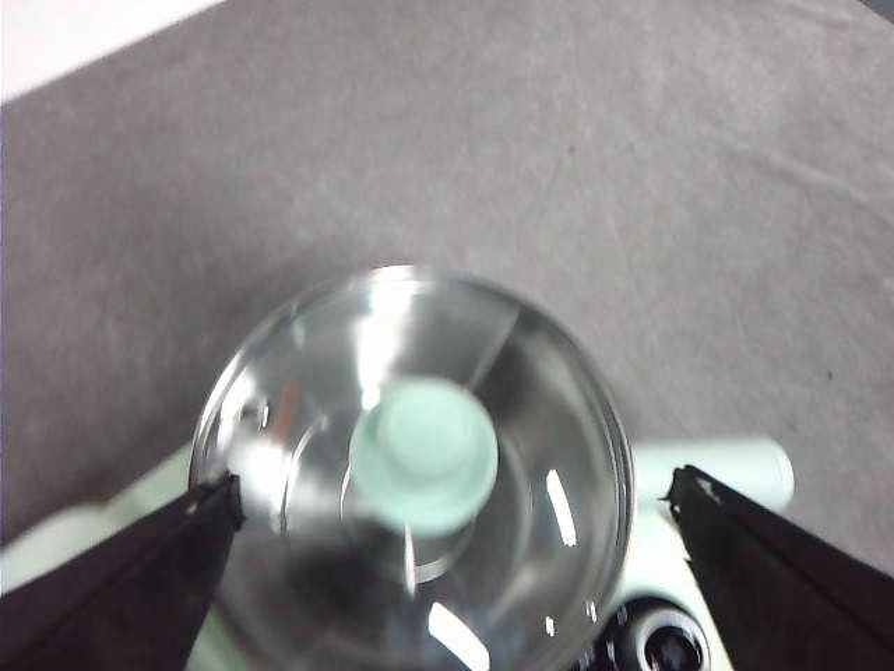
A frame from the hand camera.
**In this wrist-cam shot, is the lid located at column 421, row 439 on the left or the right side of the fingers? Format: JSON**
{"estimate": "left"}

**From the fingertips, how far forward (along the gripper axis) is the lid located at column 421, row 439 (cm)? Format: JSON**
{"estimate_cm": 6.5}

